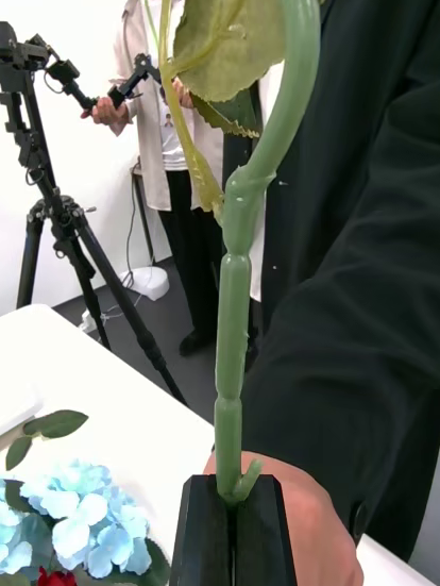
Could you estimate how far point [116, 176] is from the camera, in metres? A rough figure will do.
The depth is 2.54 metres.

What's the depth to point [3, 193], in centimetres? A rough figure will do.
Roughly 207 centimetres from the viewpoint.

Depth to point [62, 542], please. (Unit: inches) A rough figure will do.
Around 17 inches.

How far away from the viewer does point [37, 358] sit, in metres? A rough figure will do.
0.88 metres, roughly.

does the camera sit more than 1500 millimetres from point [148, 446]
no

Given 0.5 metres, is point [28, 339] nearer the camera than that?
no

